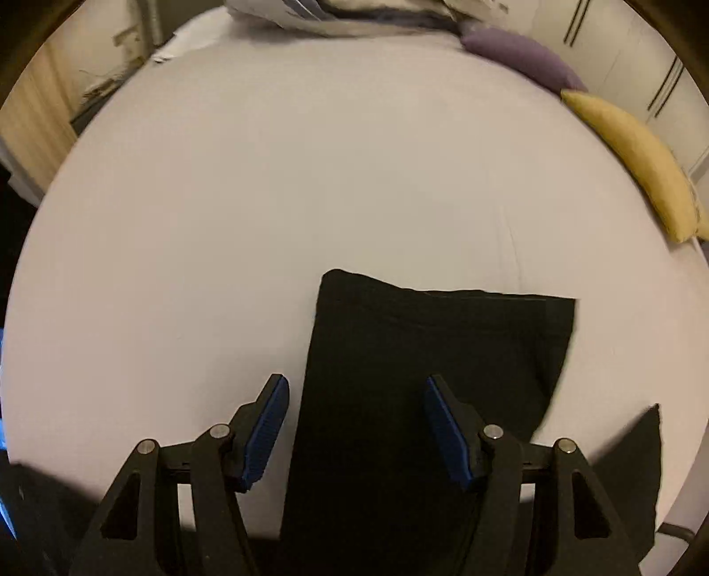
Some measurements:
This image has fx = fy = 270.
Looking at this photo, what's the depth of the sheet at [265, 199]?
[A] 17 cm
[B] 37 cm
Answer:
A
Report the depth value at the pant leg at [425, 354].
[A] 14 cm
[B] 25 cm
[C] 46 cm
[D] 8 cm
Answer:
A
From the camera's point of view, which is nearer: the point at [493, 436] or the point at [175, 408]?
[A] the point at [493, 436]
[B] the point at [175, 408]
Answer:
A
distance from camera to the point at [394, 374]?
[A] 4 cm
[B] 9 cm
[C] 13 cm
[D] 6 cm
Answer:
C
